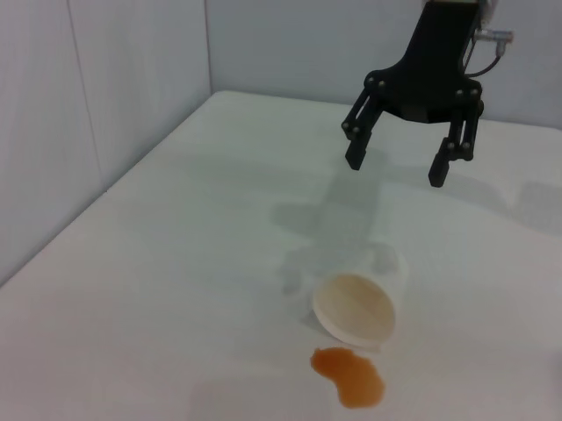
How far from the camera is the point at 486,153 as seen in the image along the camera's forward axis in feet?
2.61

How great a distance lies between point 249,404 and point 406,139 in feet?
1.77

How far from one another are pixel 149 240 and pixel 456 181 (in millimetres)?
411

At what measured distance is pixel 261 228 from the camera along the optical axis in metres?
0.61

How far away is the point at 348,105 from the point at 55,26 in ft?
1.75

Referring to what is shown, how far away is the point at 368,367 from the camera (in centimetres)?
44.8

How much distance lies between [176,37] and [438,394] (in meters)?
0.62

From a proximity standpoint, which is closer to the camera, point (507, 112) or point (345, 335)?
point (345, 335)

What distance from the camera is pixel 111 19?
63.0cm

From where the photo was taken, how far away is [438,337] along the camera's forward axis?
1.573 feet

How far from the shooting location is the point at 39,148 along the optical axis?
0.54 meters

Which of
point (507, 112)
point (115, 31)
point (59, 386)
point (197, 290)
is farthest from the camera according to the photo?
point (507, 112)

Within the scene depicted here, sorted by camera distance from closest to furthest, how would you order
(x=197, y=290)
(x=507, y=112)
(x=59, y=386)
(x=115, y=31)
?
(x=59, y=386)
(x=197, y=290)
(x=115, y=31)
(x=507, y=112)

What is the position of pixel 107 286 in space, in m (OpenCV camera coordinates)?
(-0.162, 0.071, 0.521)

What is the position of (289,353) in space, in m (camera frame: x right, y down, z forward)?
(0.012, 0.120, 0.457)

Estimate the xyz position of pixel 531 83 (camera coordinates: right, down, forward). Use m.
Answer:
(0.403, -0.203, 0.848)

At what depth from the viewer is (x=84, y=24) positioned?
0.58m

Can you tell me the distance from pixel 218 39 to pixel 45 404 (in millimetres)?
691

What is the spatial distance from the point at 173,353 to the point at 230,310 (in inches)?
2.72

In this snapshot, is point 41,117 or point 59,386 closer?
point 59,386

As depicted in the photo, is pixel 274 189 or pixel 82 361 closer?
pixel 82 361

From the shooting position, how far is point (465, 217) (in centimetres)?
64.7

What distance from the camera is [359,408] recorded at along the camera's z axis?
1.357 feet
